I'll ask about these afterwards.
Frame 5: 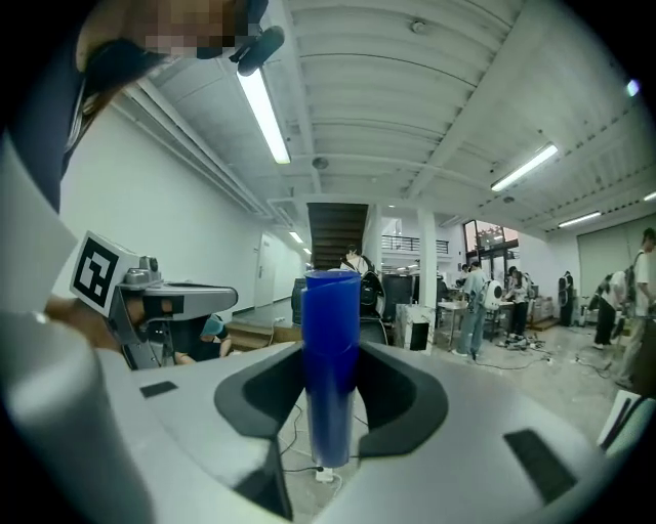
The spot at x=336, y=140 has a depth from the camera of 1.7 meters.
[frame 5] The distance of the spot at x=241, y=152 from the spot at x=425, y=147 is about 2.6 meters.
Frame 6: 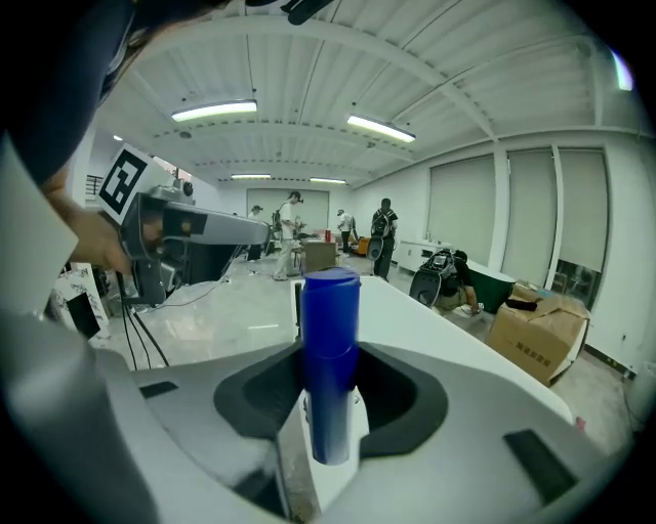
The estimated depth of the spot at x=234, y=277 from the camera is 3.0 meters.
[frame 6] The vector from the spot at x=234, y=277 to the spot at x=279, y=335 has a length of 2.2 meters.
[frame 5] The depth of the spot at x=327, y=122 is 1.5 meters.
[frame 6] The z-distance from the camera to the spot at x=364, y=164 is 4.2 meters.
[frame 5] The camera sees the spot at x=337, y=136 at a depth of 1.7 meters.
